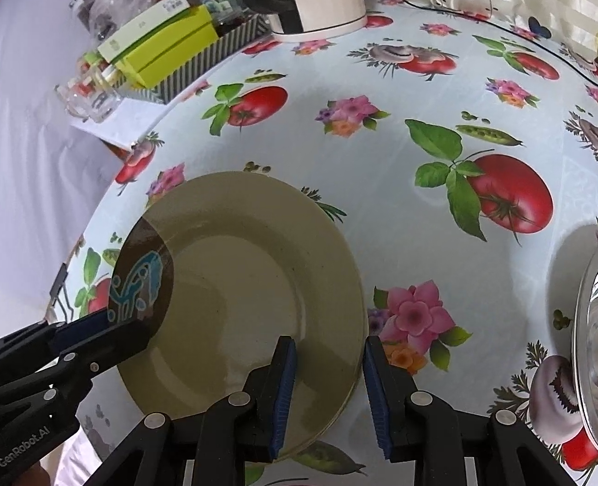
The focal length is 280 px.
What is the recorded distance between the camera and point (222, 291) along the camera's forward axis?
141mm

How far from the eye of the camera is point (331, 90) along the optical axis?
0.246 meters

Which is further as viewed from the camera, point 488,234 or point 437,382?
point 488,234

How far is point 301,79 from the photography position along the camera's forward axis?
0.886 feet

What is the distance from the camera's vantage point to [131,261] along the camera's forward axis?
0.486 ft

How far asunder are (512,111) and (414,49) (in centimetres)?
14.4

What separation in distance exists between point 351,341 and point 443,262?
0.253 feet

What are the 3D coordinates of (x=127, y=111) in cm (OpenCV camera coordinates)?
(-32.5, -25.2, 42.0)

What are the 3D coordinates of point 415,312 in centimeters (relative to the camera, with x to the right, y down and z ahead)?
(6.3, 3.7, 14.0)

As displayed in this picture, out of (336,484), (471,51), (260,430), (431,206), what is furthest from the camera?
(471,51)

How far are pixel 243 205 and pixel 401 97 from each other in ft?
0.587

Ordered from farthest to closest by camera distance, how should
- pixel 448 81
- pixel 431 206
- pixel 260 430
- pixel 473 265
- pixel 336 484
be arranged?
pixel 448 81, pixel 431 206, pixel 473 265, pixel 336 484, pixel 260 430

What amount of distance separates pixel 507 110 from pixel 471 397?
0.236 meters

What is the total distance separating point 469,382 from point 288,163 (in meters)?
0.192

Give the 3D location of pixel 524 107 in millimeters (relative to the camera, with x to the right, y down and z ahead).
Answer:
(204, -136, 180)

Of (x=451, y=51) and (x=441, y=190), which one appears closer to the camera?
(x=441, y=190)

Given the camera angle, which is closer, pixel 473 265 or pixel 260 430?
pixel 260 430

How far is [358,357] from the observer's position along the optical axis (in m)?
0.107

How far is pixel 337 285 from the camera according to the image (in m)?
0.120

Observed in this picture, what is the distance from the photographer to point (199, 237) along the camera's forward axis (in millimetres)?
150

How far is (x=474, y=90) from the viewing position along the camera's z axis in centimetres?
20.3

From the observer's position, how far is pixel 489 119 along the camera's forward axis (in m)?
0.183

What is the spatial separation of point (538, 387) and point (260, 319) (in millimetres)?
157
